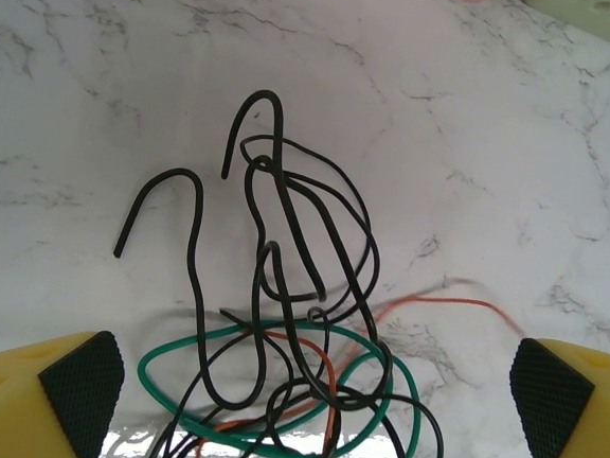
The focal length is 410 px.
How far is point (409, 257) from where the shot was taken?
0.634ft

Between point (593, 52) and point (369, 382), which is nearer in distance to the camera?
point (369, 382)

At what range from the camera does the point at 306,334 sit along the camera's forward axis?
17.9cm

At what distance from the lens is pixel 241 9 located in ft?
0.550

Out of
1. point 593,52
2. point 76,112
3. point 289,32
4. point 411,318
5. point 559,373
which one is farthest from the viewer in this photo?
point 593,52

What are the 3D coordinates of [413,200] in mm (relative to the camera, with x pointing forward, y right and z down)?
(193, 51, -13)

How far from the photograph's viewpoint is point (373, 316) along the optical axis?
18.8 centimetres

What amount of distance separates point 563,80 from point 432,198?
0.106 meters

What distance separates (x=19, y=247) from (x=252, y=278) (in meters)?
0.084

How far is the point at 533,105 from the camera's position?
8.40 inches

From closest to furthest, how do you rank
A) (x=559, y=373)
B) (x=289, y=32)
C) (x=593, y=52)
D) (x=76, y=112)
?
(x=559, y=373) < (x=76, y=112) < (x=289, y=32) < (x=593, y=52)

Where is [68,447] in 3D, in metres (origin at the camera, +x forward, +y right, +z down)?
(0.078, -0.045, 0.041)

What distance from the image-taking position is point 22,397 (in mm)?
67

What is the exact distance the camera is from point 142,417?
16.0cm

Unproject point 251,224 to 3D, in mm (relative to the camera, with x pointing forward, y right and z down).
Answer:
(171, -22, -2)

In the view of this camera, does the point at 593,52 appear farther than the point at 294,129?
Yes

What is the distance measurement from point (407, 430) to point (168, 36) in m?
0.202

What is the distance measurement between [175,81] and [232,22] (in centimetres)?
3.4

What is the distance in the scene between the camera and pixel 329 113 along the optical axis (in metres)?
0.180

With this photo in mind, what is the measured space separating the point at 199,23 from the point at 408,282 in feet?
0.468

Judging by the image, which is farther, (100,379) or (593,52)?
(593,52)

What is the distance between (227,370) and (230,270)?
0.134 ft

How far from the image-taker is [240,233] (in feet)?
0.557
